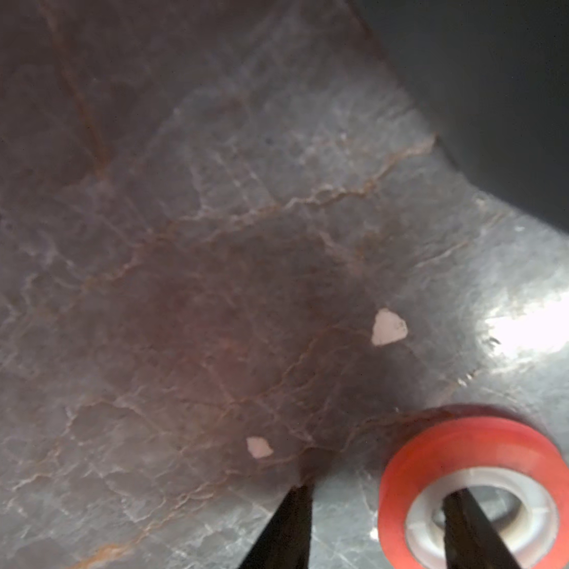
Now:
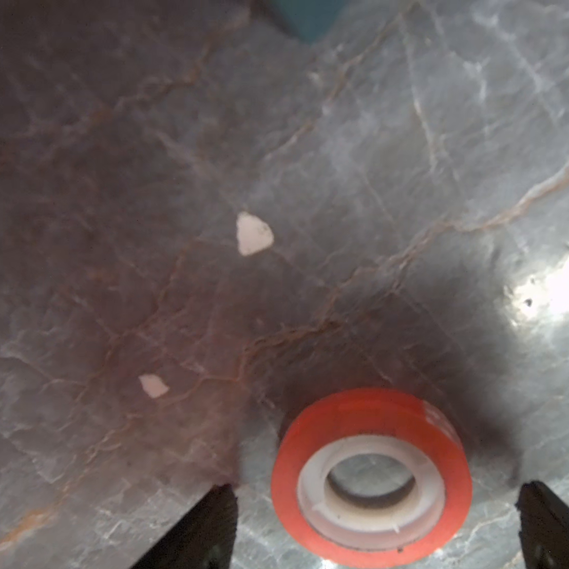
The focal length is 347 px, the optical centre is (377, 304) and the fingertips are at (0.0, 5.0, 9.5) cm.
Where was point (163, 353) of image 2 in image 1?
[275, 420]
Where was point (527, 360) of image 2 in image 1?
out of view
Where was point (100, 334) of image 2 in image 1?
[218, 397]
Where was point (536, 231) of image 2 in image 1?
out of view
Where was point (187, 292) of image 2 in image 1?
[313, 370]
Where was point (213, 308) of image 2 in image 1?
[334, 387]
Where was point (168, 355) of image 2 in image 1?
[280, 422]
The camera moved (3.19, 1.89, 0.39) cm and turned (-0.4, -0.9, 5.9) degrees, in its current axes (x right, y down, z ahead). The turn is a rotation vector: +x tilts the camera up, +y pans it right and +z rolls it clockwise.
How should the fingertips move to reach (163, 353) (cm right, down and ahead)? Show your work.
In image 1: (275, 420)
Lens distortion: small
With the camera's turn undone = (275, 420) rotated by (0.4, 0.9, -5.9) degrees = (293, 426)
Parallax in x = 293 - 163 = 130 px
Pixels from centre = 293 - 377 = -84 px
Depth = (focal length × move right - pixels from centre × move ahead) / parallax = (347 × 3.19 - (-84) × 0.39) / 130 = (1106.93 - (-32.76)) / 130 = 1139.69 / 130 = 8.8 cm
Right of the camera = (x - centre x) × depth / focal length = (163 - 377) × 8.8 / 347 = -5.4 cm
Down from the camera = (y - centre y) × depth / focal length = (353 - 304) × 8.8 / 347 = 1.2 cm
Offset = (right, down, depth) - fingertips = (-5.4, 1.2, 8.8) - (0.0, 5.0, 9.5) = (-5.4, -3.8, -0.7) cm
Would closing now pinch that exact spot? no
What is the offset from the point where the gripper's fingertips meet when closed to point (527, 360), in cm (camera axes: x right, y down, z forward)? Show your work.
In image 1: out of view, so can't triangulate
Estimated depth ≈ 8.6 cm
Right of the camera = (x - centre x) × depth / focal length = (527 - 377) × 8.6 / 347 = 3.7 cm
Down from the camera = (y - centre y) × depth / focal length = (360 - 304) × 8.6 / 347 = 1.4 cm
Offset = (right, down, depth) - fingertips = (3.7, 1.4, 8.6) - (0.0, 5.0, 9.5) = (3.7, -3.6, -0.9) cm
Would closing now pinch that exact spot? no
